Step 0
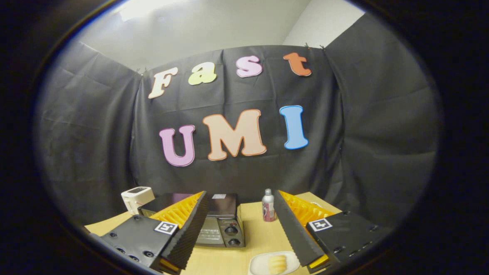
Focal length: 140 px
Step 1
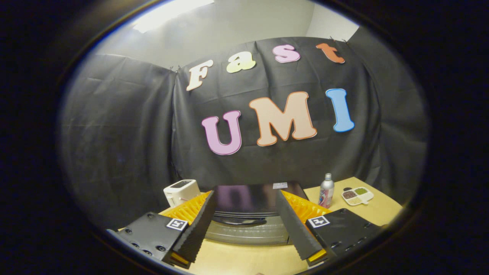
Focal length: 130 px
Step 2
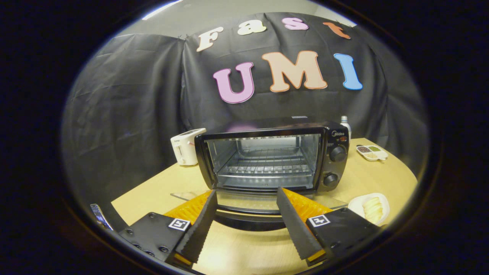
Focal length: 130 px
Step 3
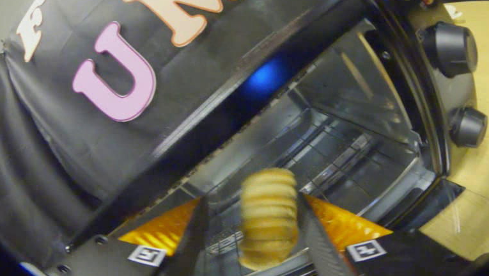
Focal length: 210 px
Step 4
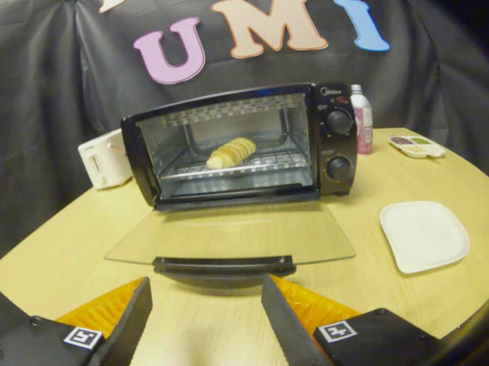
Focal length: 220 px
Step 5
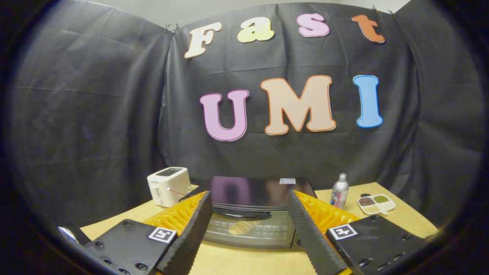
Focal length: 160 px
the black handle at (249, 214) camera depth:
0.30 metres.
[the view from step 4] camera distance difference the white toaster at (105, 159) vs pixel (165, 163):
0.14 metres.
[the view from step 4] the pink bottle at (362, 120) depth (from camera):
0.48 metres.
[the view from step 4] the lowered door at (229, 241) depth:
0.29 metres.
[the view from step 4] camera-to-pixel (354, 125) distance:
0.28 metres.
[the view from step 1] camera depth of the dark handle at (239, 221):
0.22 metres.
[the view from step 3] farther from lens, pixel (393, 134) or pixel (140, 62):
Pixel (140, 62).
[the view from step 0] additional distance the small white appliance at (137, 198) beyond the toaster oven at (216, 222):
0.17 metres.
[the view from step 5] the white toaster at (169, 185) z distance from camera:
0.58 metres.
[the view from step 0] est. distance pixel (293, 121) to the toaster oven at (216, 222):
0.76 metres.
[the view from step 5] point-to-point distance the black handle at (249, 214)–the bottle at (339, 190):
0.36 metres.
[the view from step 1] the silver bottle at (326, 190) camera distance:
0.39 metres.
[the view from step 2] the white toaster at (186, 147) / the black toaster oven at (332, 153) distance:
0.54 metres.
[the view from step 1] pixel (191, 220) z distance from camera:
0.07 metres.
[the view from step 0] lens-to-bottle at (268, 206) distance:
0.51 metres.
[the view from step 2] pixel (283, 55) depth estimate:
0.57 metres.
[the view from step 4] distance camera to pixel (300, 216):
0.32 metres.
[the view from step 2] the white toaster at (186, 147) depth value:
0.51 metres.
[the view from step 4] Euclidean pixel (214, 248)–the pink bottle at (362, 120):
0.48 metres.
